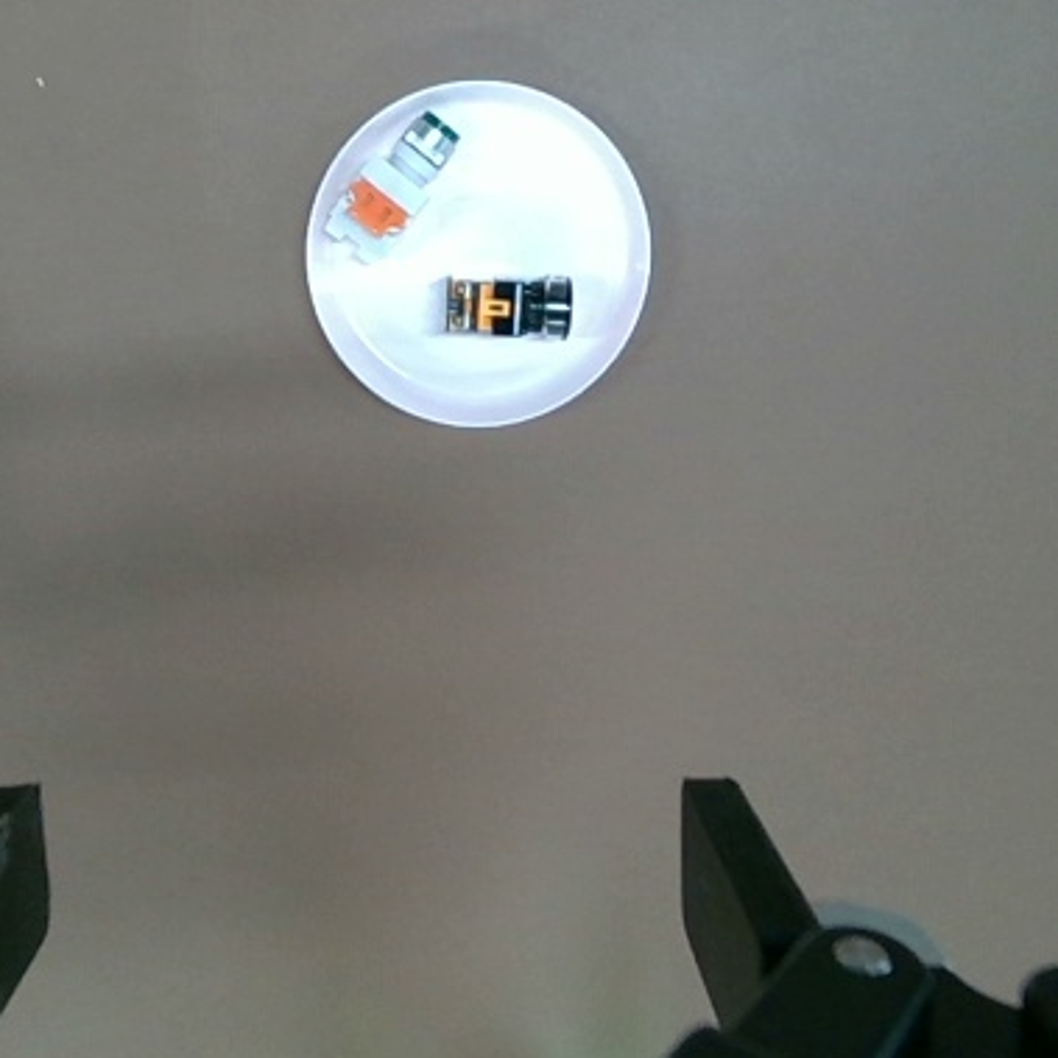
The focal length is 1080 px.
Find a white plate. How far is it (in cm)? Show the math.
Position in the image: (534, 196)
Edge pixels: (305, 254), (649, 254)
Span in the image = 649 − 305 = 344 px
Actual span ≈ 18.5 cm
Distance = focal length × actual span ÷ span in the image = 1080 × 18.5 ÷ 344 = 58.1 cm
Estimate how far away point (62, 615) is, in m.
0.64
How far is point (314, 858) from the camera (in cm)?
66.4
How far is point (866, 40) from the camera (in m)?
0.57
